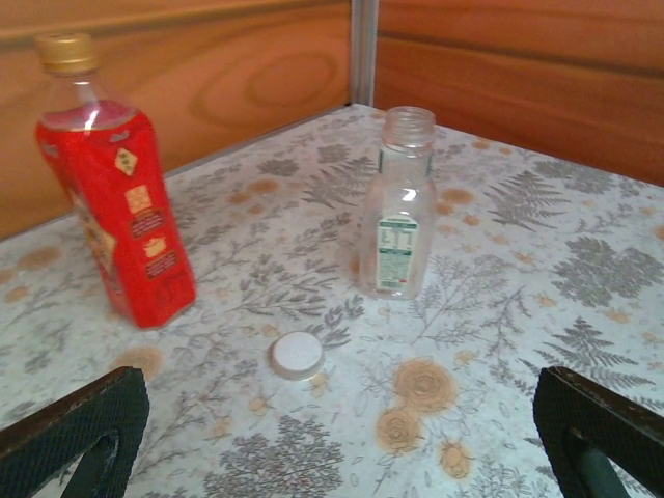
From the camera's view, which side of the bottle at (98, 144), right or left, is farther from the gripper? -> left
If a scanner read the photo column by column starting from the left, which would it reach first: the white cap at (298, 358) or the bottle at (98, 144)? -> the bottle
